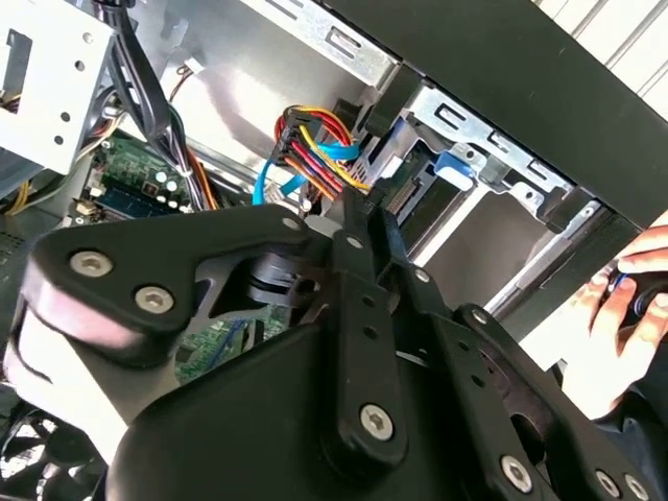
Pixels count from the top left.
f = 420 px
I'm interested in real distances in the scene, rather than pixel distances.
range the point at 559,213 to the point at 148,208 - 275 mm
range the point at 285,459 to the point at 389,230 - 103 mm
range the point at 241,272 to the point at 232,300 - 7 mm
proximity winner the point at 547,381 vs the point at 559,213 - the point at 547,381
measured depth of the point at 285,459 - 61 mm
